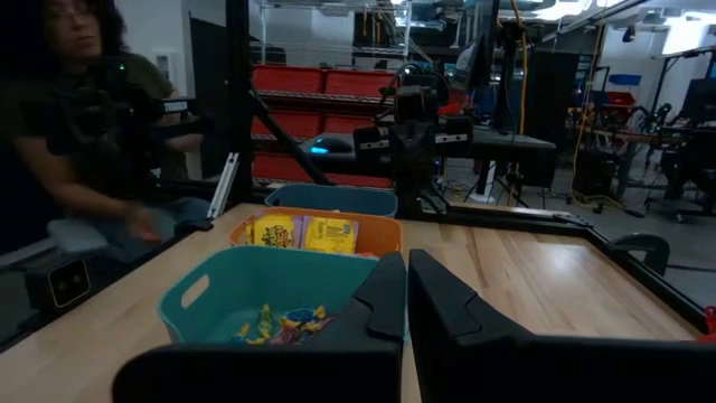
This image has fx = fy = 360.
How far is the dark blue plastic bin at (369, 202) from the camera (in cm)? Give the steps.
Physical span ≈ 21.4 cm
Edges: (271, 193), (396, 204)
Apparent span = sqrt((396 - 271)^2 + (204 - 193)^2) = 125 px
Depth = focal length * physical span / apparent span = 360 * 21.4 / 125 = 61.6 cm
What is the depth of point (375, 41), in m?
4.249
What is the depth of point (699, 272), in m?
2.648
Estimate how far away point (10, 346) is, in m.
0.337
